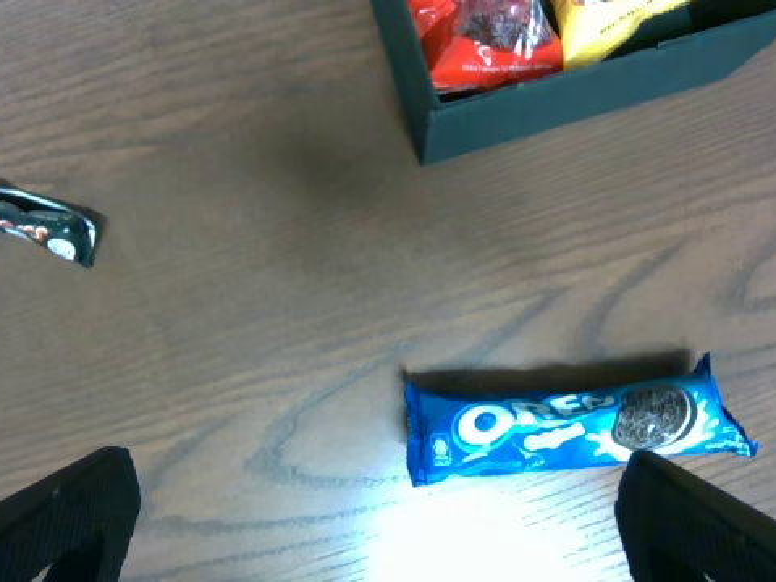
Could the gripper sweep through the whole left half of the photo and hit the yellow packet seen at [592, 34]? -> No
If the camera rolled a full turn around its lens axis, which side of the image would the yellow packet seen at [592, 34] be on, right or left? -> Right
